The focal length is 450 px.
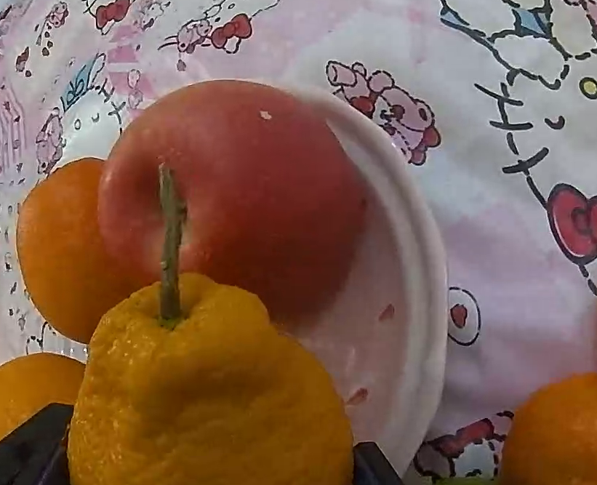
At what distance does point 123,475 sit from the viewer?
0.253 ft

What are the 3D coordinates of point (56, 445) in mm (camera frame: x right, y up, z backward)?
(-59, -49, -90)

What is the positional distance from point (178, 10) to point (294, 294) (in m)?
0.205

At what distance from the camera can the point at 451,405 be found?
0.128 m

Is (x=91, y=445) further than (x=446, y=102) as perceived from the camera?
No

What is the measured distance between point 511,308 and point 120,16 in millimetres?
317

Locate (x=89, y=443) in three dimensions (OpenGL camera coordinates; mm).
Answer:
(-45, -43, -83)

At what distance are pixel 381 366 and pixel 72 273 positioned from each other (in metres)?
0.117

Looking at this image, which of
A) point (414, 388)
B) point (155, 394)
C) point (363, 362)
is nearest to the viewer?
point (155, 394)

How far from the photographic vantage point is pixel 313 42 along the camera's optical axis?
0.180 m

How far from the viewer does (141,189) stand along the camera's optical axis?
11.9 cm

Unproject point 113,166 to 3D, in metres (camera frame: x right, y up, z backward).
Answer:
(-0.053, 0.024, -0.124)

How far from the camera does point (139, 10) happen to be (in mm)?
275

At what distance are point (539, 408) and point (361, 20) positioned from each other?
0.153m

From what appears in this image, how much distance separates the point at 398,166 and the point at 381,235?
2.4 cm

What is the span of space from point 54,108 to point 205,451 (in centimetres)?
33.6

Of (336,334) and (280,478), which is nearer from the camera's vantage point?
(280,478)

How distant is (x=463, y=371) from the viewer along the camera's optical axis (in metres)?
0.129

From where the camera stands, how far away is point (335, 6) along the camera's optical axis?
0.178 m

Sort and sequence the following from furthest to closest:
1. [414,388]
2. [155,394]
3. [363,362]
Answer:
[363,362] > [414,388] > [155,394]

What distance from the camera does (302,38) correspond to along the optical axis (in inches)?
7.22

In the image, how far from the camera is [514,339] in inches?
4.85

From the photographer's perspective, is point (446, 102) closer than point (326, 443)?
No
